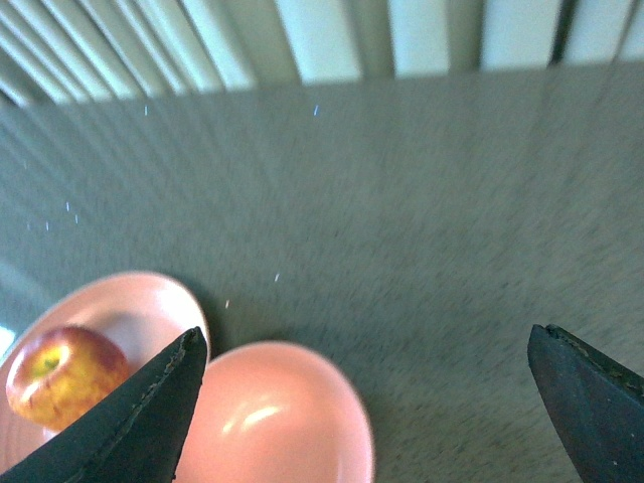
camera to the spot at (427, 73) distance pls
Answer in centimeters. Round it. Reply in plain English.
Measured from the camera, the spot at (427, 73) is 46 centimeters away.

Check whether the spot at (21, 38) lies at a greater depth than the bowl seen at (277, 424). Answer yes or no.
Yes.

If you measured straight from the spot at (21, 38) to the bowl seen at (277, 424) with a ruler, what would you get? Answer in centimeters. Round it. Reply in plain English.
Measured point to point, the spot at (21, 38) and the bowl seen at (277, 424) are 68 centimeters apart.

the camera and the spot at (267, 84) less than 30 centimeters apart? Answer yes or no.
No.

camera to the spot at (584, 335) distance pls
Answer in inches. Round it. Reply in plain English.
The distance from the camera to the spot at (584, 335) is 10 inches.

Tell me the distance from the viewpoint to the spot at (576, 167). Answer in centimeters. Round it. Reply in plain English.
Looking through the camera, the spot at (576, 167) is about 34 centimeters away.

